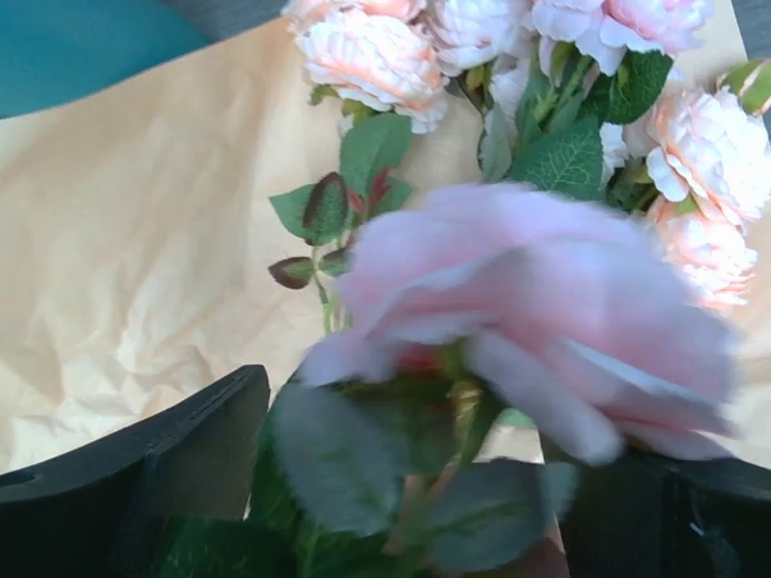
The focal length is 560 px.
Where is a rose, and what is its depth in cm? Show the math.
Position in the image: (368, 54)
Edges: (309, 30), (446, 93)
Size in pixels = √((446 - 309)² + (93 - 30)²) = 151 px
True size ≈ 7.1 cm
Distance = focal length · true size / size in pixels = 560 · 7.1 / 151 = 26.3 cm
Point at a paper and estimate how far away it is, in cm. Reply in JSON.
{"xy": [82, 237], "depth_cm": 27.9}
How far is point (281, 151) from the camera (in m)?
0.332
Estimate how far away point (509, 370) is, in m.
0.103
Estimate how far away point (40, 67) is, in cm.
21.8
